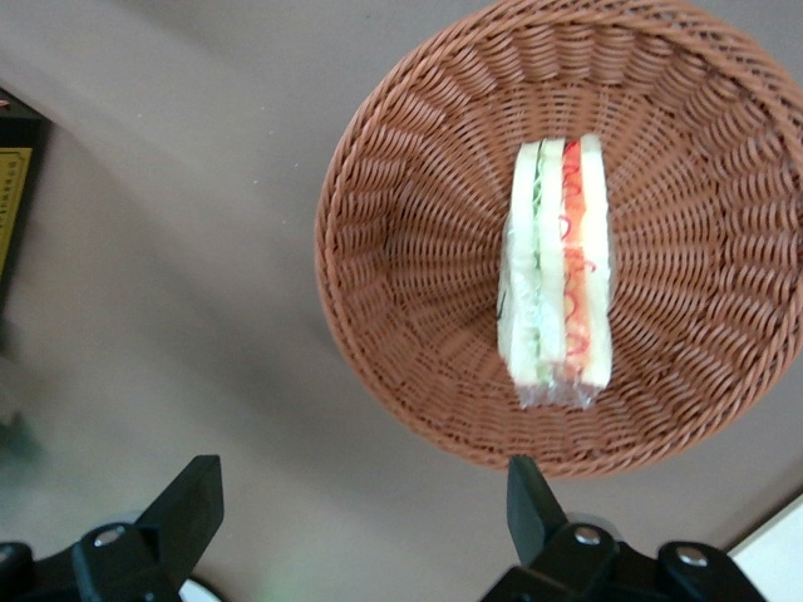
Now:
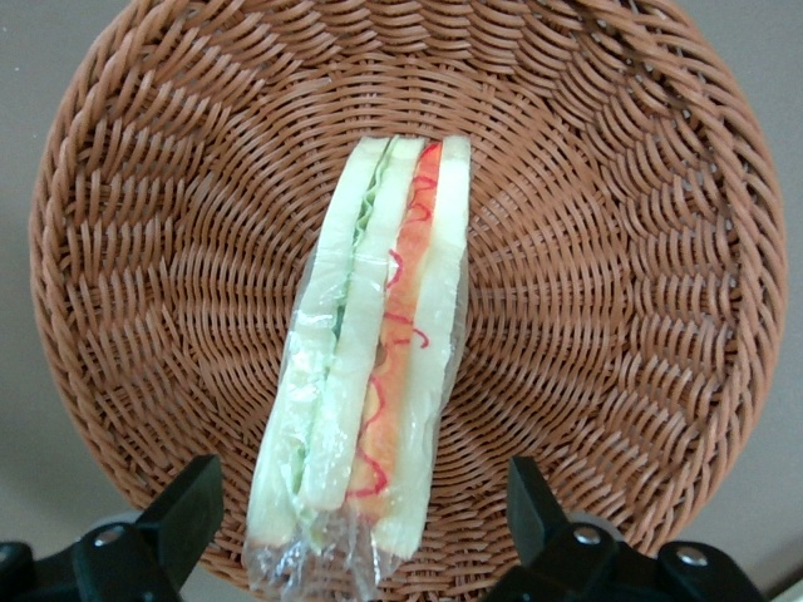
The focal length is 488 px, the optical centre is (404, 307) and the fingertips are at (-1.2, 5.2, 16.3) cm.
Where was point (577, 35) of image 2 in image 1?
[669, 57]
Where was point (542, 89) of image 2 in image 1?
[643, 90]
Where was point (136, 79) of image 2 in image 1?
[377, 132]
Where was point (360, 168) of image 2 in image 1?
[526, 166]
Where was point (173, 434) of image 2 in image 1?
[401, 362]
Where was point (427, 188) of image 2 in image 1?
[573, 172]
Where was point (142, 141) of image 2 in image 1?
[375, 169]
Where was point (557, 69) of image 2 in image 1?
[654, 77]
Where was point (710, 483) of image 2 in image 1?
[795, 347]
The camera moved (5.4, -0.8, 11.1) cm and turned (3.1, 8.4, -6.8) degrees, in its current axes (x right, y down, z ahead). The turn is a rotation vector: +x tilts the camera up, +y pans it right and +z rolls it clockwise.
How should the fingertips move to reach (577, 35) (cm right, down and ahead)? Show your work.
Match in image 1: (669, 57)
Lens distortion: small
Corrected for the turn = (669, 57) rotated by (-3.1, -8.4, 6.8) degrees = (601, 131)
Parallax in y = 131 - 35 = 96 px
Pixels from centre = 131 - 307 = -176 px
Depth = (focal length × move down - pixels from centre × move ahead) / parallax = (488 × (-0.8) - (-176) × 11.1) / 96 = (-390.4 - (-1953.6)) / 96 = 1563.2 / 96 = 16.3 cm
Right of the camera = (x - centre x) × depth / focal length = (577 - 404) × 16.3 / 488 = 5.8 cm
Down from the camera = (y - centre y) × depth / focal length = (35 - 307) × 16.3 / 488 = -9.1 cm
From the fingertips = (right, down, depth) - fingertips = (5.8, -9.1, 16.3) - (-1.2, 5.2, 16.3) = (7.0, -14.3, 0.0) cm
Between the fingers? no
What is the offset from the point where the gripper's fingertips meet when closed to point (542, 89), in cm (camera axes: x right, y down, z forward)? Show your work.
Match in image 1: (643, 90)
Lens distortion: small
Corrected for the turn = (643, 90) rotated by (-3.1, -8.4, 6.8) degrees = (576, 156)
Parallax in y = 156 - 89 = 67 px
Pixels from centre = 156 - 307 = -151 px
Depth = (focal length × move down - pixels from centre × move ahead) / parallax = (488 × (-0.8) - (-151) × 11.1) / 67 = (-390.4 - (-1676.1)) / 67 = 1285.7 / 67 = 19.2 cm
Right of the camera = (x - centre x) × depth / focal length = (542 - 404) × 19.2 / 488 = 5.4 cm
Down from the camera = (y - centre y) × depth / focal length = (89 - 307) × 19.2 / 488 = -8.6 cm
From the fingertips = (right, down, depth) - fingertips = (5.4, -8.6, 19.2) - (-1.2, 5.2, 16.3) = (6.6, -13.8, 2.9) cm
Between the fingers? no
